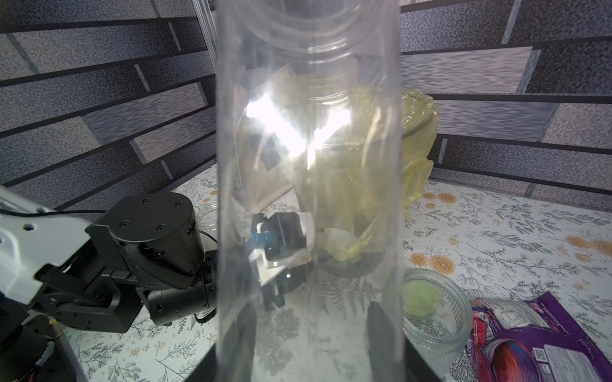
Operator: I want to know how far the tall jar at (304, 314) is from the camera. (in centimetres) Answer in JSON.
Robot: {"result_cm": 5.1}
